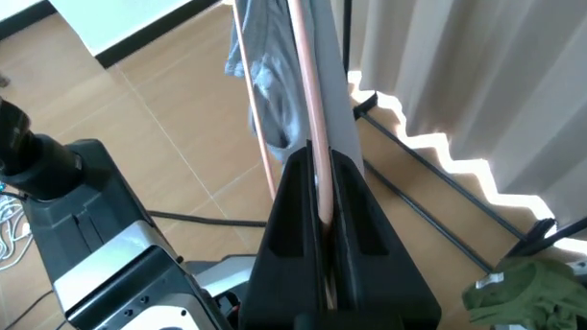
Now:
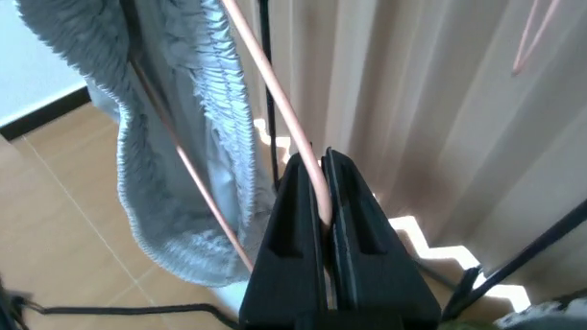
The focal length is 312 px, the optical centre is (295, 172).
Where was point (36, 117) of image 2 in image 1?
[125, 45]
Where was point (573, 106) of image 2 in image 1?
out of view
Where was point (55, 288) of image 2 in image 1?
[148, 196]
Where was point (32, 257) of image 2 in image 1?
[129, 169]
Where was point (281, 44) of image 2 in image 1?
out of view
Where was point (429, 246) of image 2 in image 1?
[500, 192]
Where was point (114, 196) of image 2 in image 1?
[193, 121]
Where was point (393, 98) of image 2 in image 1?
[486, 25]
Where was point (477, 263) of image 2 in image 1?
[551, 215]
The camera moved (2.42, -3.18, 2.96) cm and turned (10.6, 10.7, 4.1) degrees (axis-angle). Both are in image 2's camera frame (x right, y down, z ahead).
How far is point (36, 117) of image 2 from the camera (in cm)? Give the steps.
Match in image 1: (125, 45)
Lens distortion: small
With the camera's turn undone = (125, 45) rotated by (-10.6, -10.7, -4.1) degrees = (45, 112)
Shift in x = 45 − 36 = 9 px, too small to triangulate
Depth by eye ≈ 147.2 cm
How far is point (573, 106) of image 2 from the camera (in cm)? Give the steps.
Match in image 1: out of view, so can't triangulate
Depth by eye ≈ 56.2 cm
